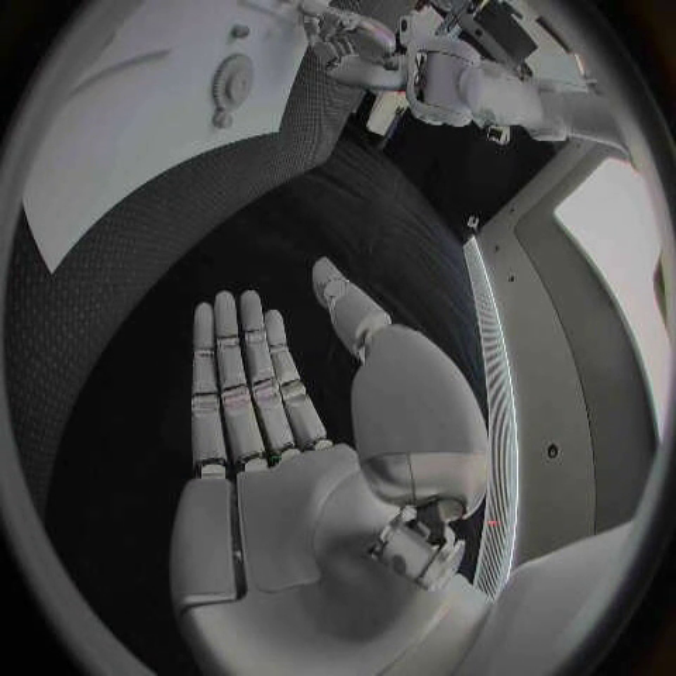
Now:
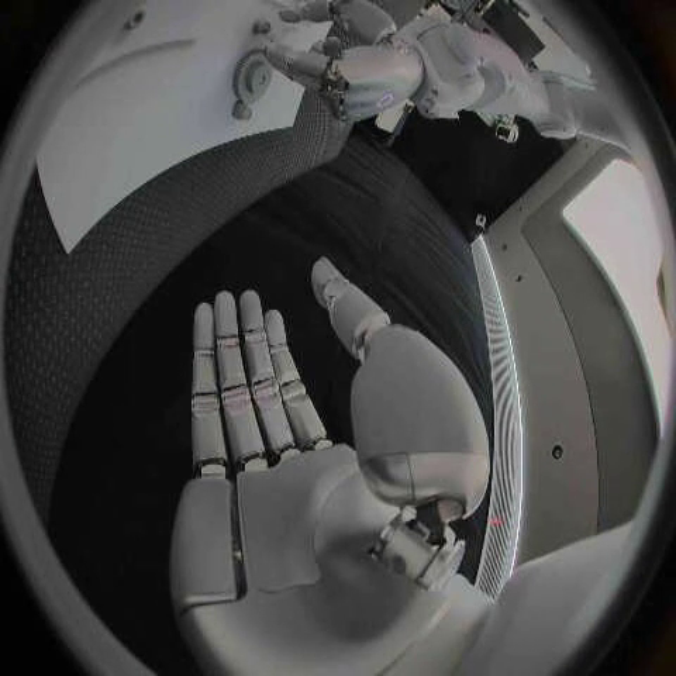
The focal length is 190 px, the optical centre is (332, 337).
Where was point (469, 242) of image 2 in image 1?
[462, 244]
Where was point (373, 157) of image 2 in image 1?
[365, 159]
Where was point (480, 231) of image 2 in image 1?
[473, 233]
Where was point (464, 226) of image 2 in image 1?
[456, 227]
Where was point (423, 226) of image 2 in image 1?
[414, 228]
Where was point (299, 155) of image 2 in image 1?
[287, 159]
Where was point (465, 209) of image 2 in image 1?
[457, 210]
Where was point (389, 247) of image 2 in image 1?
[380, 249]
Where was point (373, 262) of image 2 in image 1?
[365, 265]
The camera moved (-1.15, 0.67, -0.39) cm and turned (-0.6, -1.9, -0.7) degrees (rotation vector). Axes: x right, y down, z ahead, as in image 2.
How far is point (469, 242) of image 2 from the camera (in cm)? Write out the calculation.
Same point in image 1: (462, 244)
Lens distortion: too large to triangulate
Estimated depth ≈ 211.5 cm
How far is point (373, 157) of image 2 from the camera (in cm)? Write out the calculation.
Same point in image 1: (365, 159)
Lens distortion: too large to triangulate
Estimated depth ≈ 162.4 cm
